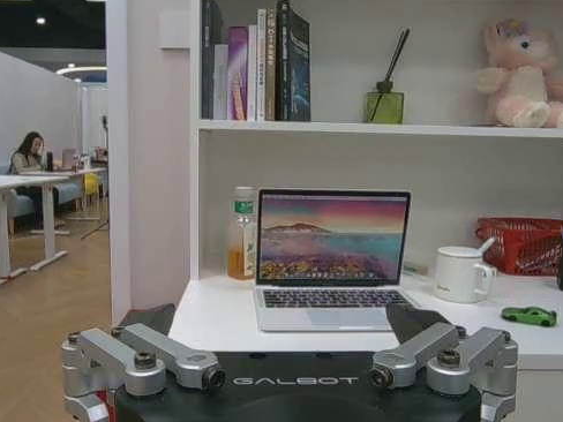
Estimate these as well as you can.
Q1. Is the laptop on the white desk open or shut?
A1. Open, with its screen on

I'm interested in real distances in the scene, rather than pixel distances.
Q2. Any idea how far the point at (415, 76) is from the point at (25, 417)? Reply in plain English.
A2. I'd say 175.6 cm.

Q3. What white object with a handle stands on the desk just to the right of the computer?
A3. Mug

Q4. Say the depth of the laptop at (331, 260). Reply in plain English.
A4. The laptop at (331, 260) sits about 88.7 cm away.

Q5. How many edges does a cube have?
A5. Twelve edges

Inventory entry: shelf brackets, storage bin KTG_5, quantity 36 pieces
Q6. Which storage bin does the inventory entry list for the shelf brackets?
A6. Bin KTG_5

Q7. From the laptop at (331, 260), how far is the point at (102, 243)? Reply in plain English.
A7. The distance is about 399.6 cm.

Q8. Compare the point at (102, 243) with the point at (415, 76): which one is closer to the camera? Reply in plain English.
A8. Closer: the point at (415, 76)

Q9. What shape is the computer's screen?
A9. The screen is rectangular.

